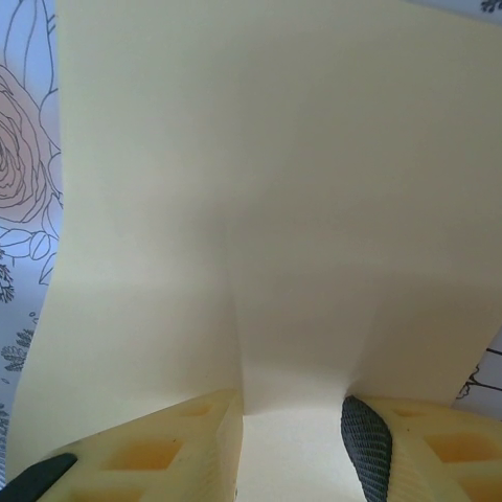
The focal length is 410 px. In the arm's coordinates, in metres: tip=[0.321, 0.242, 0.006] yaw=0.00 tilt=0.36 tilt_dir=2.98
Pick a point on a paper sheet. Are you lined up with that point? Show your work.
Paper sheet: at (320, 190)
Going straight down, the gripper lands at: (306, 405)
Gap right in the picture ~ 0.004 m
Gap up in the picture ~ 0.050 m
Picture right, in the arm's axes = (cos(yaw), sin(yaw)) = (cos(0.00), sin(0.00)) = (1.000, 0.000)
Picture up, in the arm's axes = (-sin(yaw), cos(yaw)) = (0.000, 1.000)
Move = gap right * picture right + gap up * picture up = 0.004 * (1.000, 0.000) + 0.050 * (0.000, 1.000) = (0.004, 0.050) m
New position = tip + move = (0.321, 0.242) + (0.004, 0.050) = (0.325, 0.292) m
Length of the move = sqrt(0.004**2 + 0.050**2) = 0.050 m
Lined up (within 0.02 m)? 0.050 >= 0.02, so no
